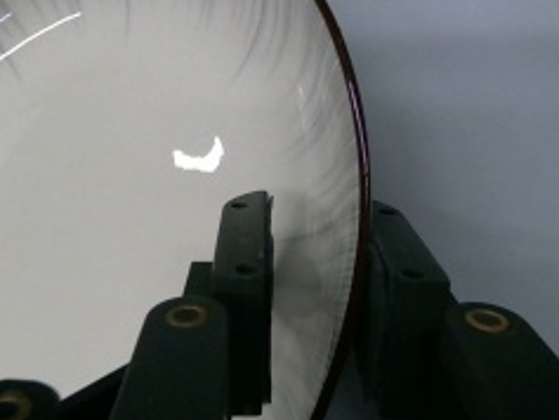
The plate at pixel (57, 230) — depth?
6.5 in
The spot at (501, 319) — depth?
2.7 in
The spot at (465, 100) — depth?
5.4 in
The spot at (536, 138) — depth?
5.1 in
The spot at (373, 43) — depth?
5.8 in
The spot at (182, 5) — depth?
6.5 in
